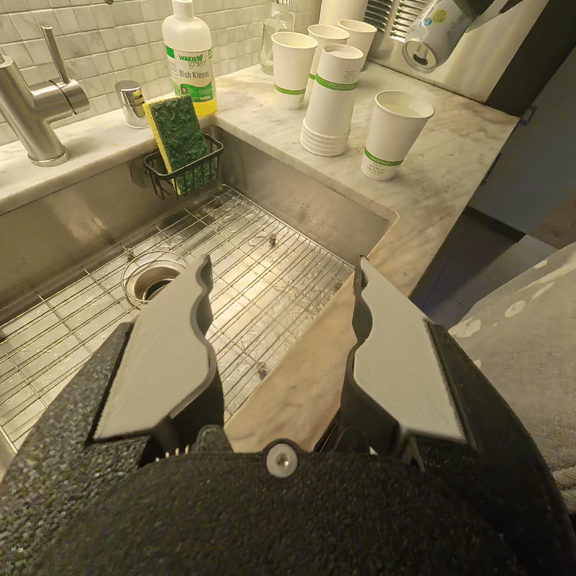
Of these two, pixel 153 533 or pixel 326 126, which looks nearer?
pixel 153 533

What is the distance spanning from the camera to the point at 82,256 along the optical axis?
0.50m

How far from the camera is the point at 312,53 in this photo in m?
0.52

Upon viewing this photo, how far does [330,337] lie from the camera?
0.984ft

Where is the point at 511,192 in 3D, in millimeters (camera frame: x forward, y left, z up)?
(1634, -1341, 574)

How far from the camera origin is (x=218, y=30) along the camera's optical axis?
58.1 cm

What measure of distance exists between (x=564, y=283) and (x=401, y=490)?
7.99 inches

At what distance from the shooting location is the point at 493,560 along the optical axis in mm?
41

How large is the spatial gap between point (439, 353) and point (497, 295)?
0.25 m

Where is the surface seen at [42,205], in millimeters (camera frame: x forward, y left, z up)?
(404, 366, 123)

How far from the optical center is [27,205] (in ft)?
1.28

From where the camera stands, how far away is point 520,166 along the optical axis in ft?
5.00

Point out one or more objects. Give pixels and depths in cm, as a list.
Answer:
- white marble table [454,158]: 55.1 cm

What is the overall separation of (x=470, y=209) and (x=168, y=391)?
2.23 meters

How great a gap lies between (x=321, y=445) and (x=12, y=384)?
1.458 ft

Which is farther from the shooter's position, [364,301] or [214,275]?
[214,275]

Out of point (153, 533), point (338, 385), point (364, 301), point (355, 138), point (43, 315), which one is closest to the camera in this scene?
point (153, 533)

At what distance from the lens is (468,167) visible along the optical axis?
536 mm
